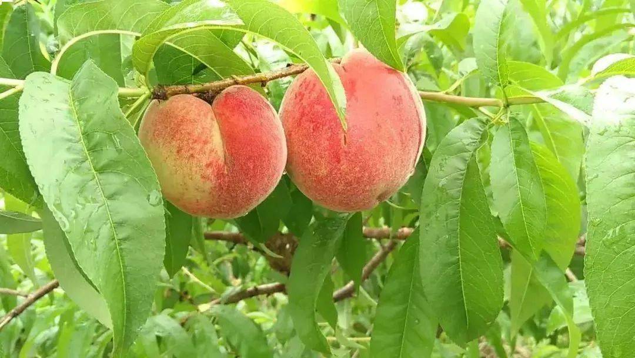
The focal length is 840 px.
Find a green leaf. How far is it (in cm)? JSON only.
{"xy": [459, 238], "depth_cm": 43.2}
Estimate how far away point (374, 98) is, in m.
0.417
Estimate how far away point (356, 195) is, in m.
0.424
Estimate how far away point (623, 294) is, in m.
0.313
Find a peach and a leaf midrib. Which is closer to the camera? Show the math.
Peach: pixel (364, 138), depth ≈ 41.1 cm
Leaf midrib: pixel (104, 203), depth ≈ 32.5 cm
Depths: 32.5 < 41.1
Closer to the camera: leaf midrib
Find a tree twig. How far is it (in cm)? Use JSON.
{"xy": [301, 68], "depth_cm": 44.6}
